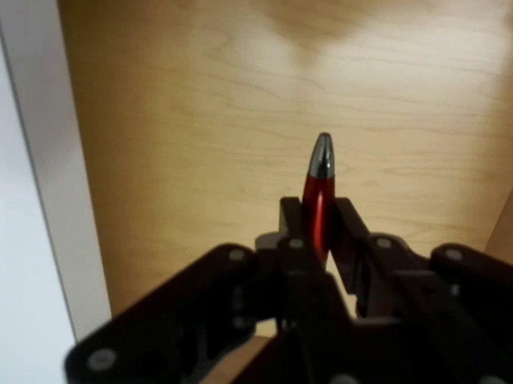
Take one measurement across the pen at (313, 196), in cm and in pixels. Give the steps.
Physical size: about 1.2 cm
Endpoints: (302, 195), (334, 198)
Size in pixels = sqrt((334 - 302)^2 + (198 - 195)^2) = 32 px
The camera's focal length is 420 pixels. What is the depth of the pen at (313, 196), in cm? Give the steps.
Distance = focal length * physical size / size in pixels = 420 * 1.2 / 32 = 15.8 cm
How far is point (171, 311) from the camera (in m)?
0.096
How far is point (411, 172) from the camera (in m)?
0.321
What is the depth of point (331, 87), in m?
0.294
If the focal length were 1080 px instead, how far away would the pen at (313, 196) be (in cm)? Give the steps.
Distance = focal length * physical size / size in pixels = 1080 * 1.2 / 32 = 40.5 cm
